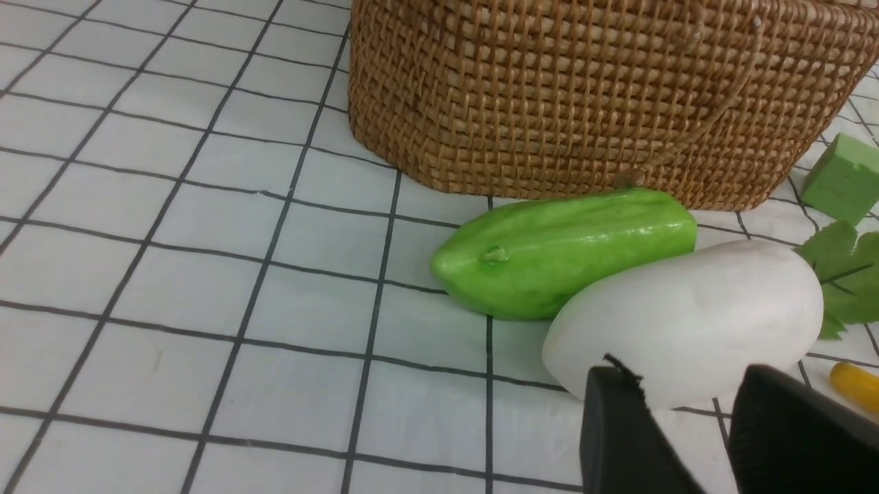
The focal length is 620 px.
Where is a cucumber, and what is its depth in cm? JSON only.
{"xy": [538, 248], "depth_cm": 23.5}
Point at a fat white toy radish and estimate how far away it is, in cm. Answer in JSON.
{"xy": [712, 311], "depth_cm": 21.1}
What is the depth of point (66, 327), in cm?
21.2
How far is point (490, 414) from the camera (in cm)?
22.4
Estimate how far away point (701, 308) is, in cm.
21.1
